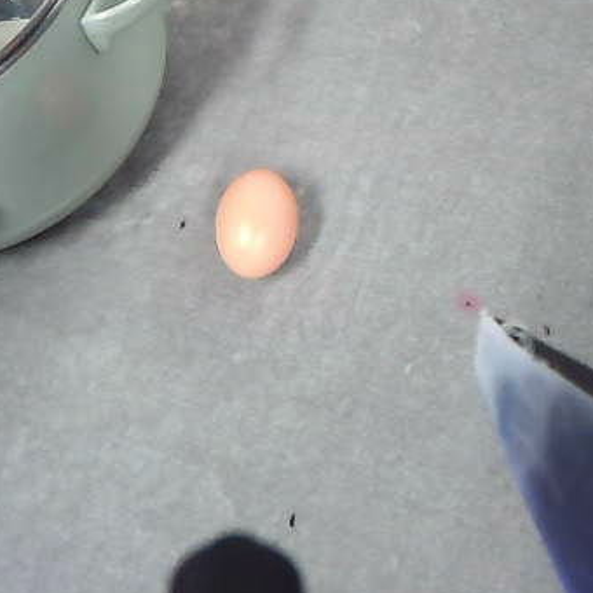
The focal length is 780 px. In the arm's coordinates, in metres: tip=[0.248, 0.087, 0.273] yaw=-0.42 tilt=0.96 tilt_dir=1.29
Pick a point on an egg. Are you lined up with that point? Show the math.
Egg: pixel (255, 224)
Going straight down, the gripper lands at: (334, 555)
Offset right in the picture ≈ -0.026 m
Offset up in the picture ≈ 0.145 m
Picture right, in the arm's axes = (cos(yaw), sin(yaw)) = (cos(-0.42), sin(-0.42)) = (0.913, -0.408)
Picture up, in the arm's axes = (-sin(yaw), cos(yaw)) = (0.408, 0.913)
Move = offset right × picture right + offset up × picture up = -0.026 × (0.913, -0.408) + 0.145 × (0.408, 0.913) = (0.035, 0.143) m
New position = tip + move = (0.248, 0.087) + (0.035, 0.143) = (0.283, 0.230) m
Distance to move = √(0.035² + 0.143²) = 0.147 m
Lined up (within 0.02 m)? 0.147 ≥ 0.02, so no
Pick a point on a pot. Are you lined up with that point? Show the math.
Pot: pixel (4, 142)
Going straight down, the gripper lands at: (334, 555)
Offset right in the picture ≈ -0.136 m
Offset up in the picture ≈ 0.165 m
Picture right, in the arm's axes = (cos(yaw), sin(yaw)) = (cos(-0.42), sin(-0.42)) = (0.913, -0.408)
Picture up, in the arm's axes = (-sin(yaw), cos(yaw)) = (0.408, 0.913)
Move = offset right × picture right + offset up × picture up = -0.136 × (0.913, -0.408) + 0.165 × (0.408, 0.913) = (-0.057, 0.206) m
New position = tip + move = (0.248, 0.087) + (-0.057, 0.206) = (0.191, 0.293) m
Distance to move = √((-0.057)² + 0.206²) = 0.214 m
Lined up (within 0.02 m)? 0.214 ≥ 0.02, so no
